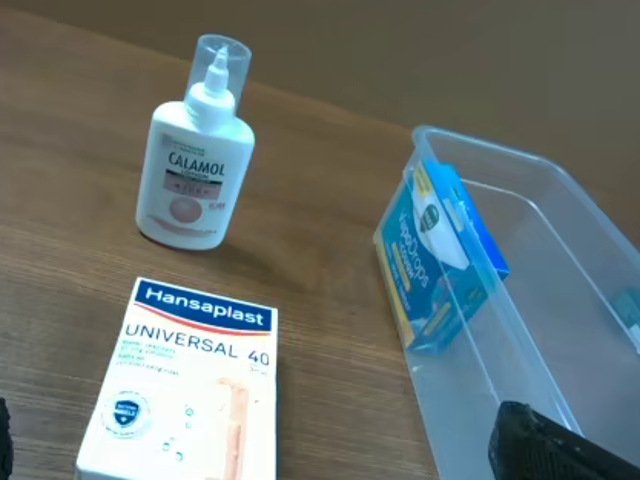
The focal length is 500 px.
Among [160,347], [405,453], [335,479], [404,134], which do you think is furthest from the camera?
[404,134]

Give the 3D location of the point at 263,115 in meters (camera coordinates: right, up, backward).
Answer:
(-0.062, 0.134, -0.535)

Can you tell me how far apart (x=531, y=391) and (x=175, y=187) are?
0.720ft

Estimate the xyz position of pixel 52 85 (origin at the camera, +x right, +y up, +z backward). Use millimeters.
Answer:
(-248, 145, -437)

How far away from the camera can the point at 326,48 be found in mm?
578

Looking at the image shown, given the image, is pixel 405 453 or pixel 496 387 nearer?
pixel 496 387

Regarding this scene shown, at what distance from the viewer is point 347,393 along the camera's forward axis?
11.89 inches

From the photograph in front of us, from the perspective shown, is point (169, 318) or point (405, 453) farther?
point (405, 453)

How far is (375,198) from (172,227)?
0.729 ft

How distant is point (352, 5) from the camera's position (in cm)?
55.2

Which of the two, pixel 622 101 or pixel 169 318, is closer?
pixel 169 318

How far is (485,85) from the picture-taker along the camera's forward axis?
2.009ft

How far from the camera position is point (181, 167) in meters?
0.293

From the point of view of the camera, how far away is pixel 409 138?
0.619 m

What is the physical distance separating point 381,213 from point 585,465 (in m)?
0.400

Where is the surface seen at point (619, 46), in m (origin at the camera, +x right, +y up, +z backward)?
(0.324, 0.211, -0.593)

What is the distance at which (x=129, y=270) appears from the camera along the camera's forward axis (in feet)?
1.011

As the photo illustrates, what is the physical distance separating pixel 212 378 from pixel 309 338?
104mm

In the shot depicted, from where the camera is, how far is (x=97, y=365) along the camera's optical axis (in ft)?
0.824

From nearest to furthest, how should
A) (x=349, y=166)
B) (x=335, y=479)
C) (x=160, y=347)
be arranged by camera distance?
(x=160, y=347) < (x=335, y=479) < (x=349, y=166)

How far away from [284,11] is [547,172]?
1.064 ft

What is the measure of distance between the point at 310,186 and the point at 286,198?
0.038m

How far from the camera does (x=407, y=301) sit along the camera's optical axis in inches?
13.87
